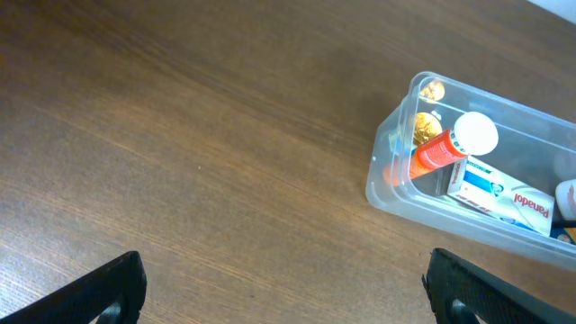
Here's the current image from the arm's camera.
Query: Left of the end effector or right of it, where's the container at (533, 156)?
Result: Easy: right.
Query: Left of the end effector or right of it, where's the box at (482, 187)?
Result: Easy: right.
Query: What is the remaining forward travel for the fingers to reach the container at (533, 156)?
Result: About 26.4 centimetres.
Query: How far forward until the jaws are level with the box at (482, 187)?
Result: About 22.8 centimetres.
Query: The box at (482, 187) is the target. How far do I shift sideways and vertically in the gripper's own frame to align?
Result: Aligning the claw with the box at (482, 187) in the gripper frame takes 23.2 centimetres to the right and 10.7 centimetres down.
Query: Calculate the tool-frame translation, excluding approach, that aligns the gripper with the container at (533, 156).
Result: It's 31.0 centimetres to the right and 8.2 centimetres down.
